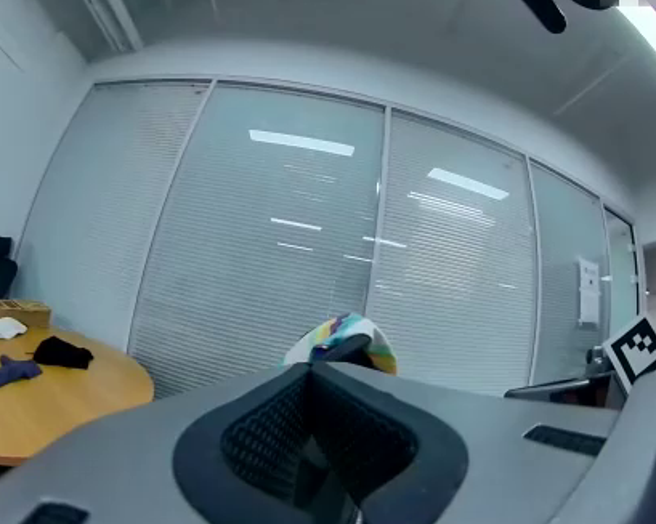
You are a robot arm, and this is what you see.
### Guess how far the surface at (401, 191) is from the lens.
4.0 feet

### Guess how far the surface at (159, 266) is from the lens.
3.2 feet

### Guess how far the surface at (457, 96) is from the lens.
4.7 feet

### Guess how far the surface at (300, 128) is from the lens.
4.0 feet

